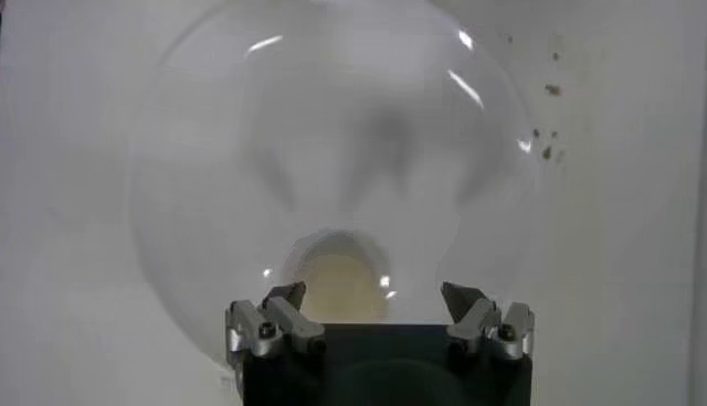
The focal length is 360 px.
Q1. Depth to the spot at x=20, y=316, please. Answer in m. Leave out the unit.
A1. 0.276

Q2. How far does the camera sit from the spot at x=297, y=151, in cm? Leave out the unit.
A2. 29.4

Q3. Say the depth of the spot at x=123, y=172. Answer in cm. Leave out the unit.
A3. 28.2

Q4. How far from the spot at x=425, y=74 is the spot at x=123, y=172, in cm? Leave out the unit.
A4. 25.5

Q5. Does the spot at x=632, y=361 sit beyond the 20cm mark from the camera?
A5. yes

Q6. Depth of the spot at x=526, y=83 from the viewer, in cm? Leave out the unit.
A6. 31.3

